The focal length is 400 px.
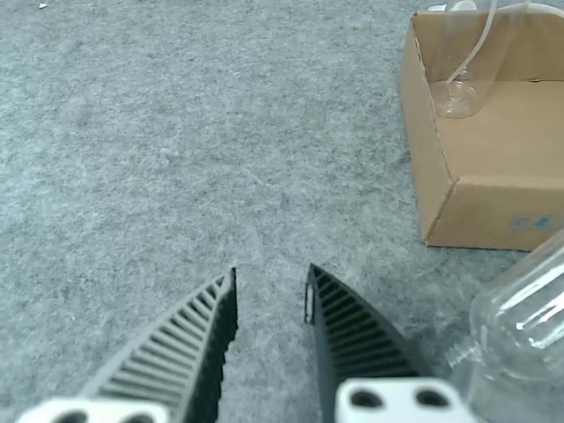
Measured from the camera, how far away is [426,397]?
7.6 centimetres

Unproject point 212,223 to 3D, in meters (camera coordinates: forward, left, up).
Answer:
(0.245, 0.042, -0.003)

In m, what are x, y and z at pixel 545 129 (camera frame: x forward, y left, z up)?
(0.277, -0.184, 0.061)

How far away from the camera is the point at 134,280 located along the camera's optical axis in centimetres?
22.6

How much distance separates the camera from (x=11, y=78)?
1.172ft

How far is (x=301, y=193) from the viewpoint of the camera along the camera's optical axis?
0.837ft

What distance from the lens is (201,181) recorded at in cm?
26.6

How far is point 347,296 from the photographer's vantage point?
0.113 m

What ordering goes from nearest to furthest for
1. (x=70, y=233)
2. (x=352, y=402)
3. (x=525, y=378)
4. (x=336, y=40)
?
(x=352, y=402) < (x=525, y=378) < (x=70, y=233) < (x=336, y=40)

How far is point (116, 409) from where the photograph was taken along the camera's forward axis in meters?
0.072

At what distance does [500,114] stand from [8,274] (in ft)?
1.130

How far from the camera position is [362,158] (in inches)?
10.59

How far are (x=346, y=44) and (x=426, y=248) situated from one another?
21.1 cm

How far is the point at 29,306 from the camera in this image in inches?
8.74

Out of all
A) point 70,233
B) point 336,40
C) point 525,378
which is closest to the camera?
point 525,378

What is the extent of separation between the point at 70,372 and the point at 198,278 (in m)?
0.077

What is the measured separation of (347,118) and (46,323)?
233mm

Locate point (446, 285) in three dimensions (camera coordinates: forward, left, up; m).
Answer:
(0.215, -0.089, -0.036)

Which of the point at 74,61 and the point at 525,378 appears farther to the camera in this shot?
the point at 74,61

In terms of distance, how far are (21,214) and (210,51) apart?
20.4 cm

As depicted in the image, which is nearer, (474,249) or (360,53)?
(474,249)

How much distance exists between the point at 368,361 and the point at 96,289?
183mm

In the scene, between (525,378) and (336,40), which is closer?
(525,378)
